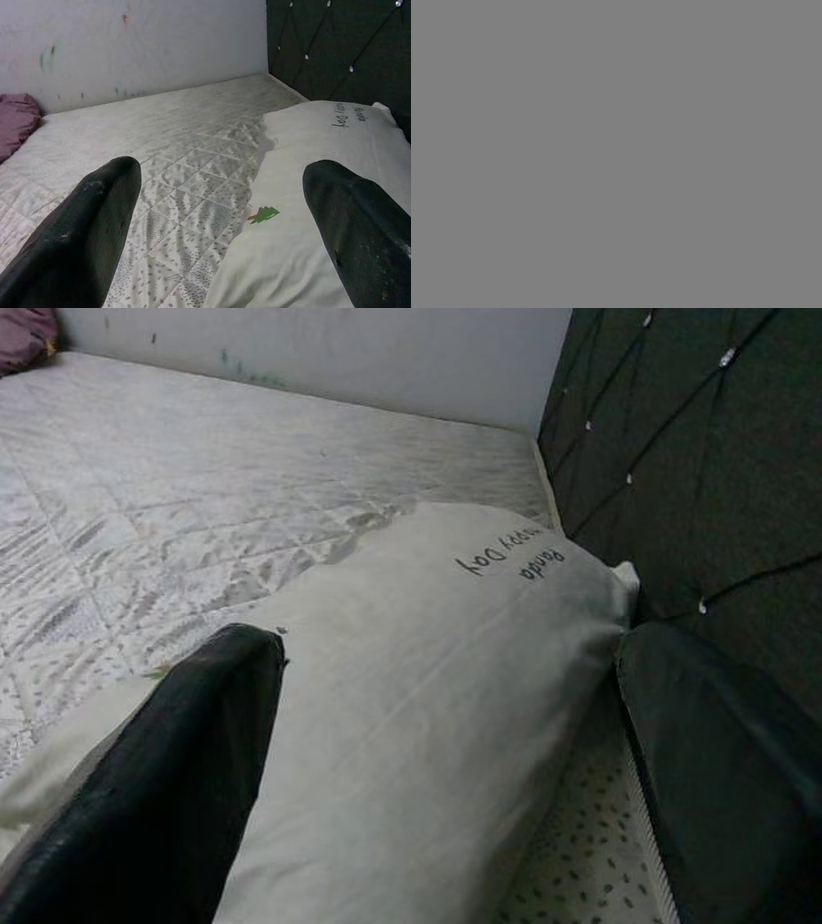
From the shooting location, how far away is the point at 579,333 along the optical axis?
104.3 centimetres

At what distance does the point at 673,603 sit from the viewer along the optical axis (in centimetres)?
51.1

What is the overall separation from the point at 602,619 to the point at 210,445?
821 millimetres

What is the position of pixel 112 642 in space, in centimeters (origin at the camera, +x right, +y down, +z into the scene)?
(-32.5, 3.4, 57.0)

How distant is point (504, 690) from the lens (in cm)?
38.3

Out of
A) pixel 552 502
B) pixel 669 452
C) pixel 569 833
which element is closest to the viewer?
pixel 569 833

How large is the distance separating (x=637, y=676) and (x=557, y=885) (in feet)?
1.29

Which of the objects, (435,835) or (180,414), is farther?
(180,414)

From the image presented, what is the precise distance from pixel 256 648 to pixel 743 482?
472 mm

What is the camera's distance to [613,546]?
68.2 centimetres

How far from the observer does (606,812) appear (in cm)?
47.9

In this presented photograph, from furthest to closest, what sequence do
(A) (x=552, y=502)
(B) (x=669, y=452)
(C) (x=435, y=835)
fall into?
1. (A) (x=552, y=502)
2. (B) (x=669, y=452)
3. (C) (x=435, y=835)

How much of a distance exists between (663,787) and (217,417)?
1224mm

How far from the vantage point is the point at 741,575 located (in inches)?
16.29

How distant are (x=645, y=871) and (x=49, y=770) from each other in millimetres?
465

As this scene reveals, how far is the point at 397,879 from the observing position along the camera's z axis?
289 mm

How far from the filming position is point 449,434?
1231 mm

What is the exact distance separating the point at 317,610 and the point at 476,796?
0.634 ft

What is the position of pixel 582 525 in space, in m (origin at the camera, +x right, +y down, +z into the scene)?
(0.269, -0.134, 0.821)

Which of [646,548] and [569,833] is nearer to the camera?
[569,833]

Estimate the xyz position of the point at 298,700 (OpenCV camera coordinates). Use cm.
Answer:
(-7.4, 5.9, 34.8)

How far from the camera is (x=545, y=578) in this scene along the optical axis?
496mm

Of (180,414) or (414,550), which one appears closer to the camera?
(414,550)
